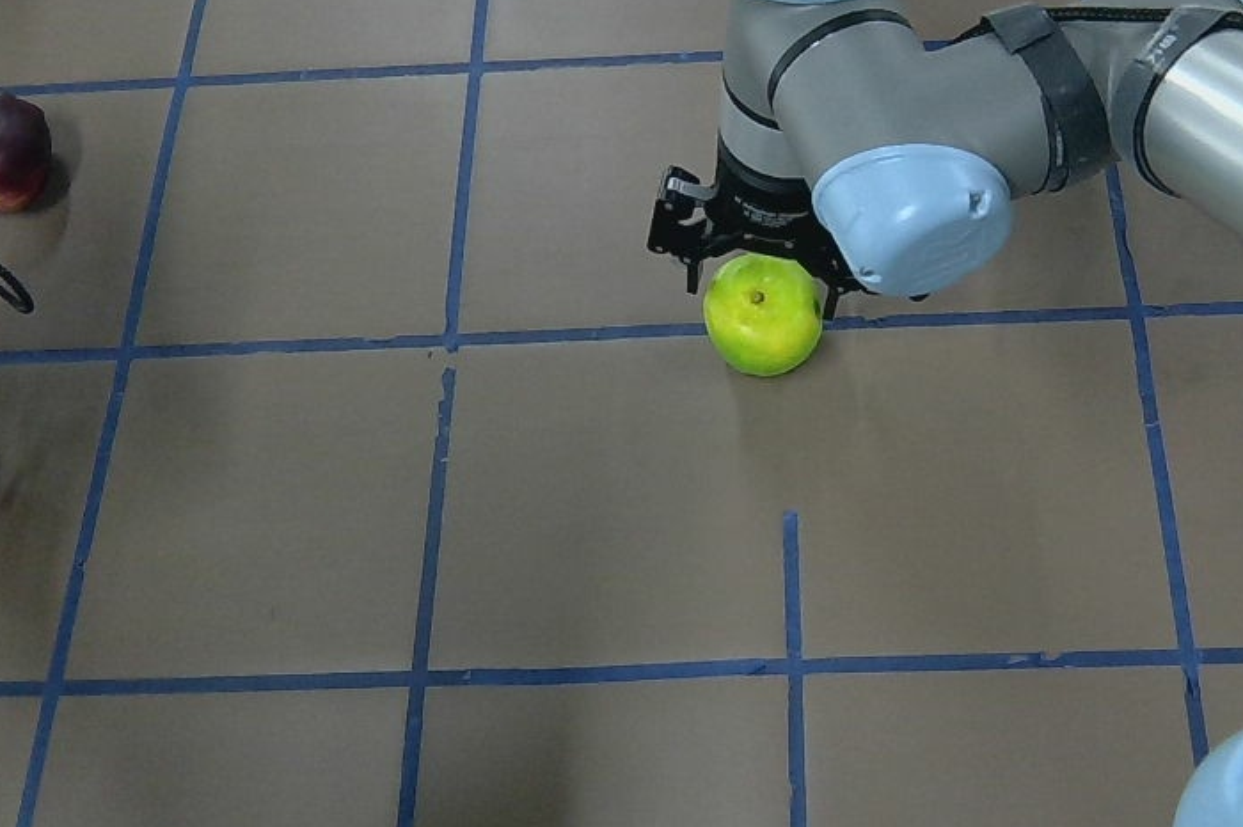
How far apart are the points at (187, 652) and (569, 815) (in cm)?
27.6
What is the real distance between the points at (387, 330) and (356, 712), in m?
0.27
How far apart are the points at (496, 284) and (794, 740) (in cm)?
38.7
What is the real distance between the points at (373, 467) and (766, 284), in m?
0.30
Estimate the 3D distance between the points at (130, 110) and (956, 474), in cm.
71.2
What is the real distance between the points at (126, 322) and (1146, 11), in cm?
74.8
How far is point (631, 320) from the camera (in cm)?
89.6
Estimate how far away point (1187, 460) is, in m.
0.83
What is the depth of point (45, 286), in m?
0.93
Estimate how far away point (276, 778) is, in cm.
77.3
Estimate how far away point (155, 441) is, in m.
0.87
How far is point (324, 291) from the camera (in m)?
0.92
